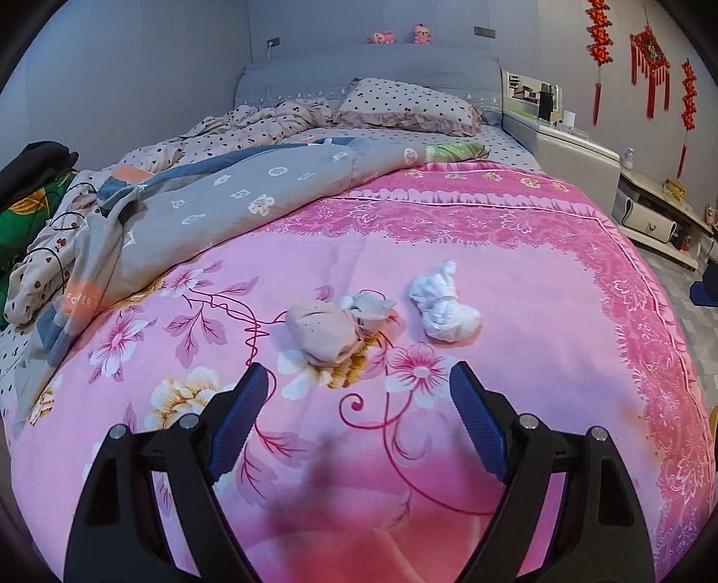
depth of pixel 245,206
41.2 centimetres.

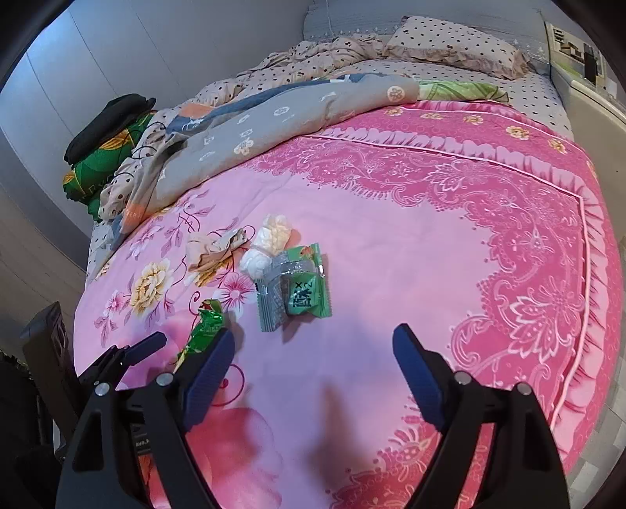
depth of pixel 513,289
15.3 centimetres.

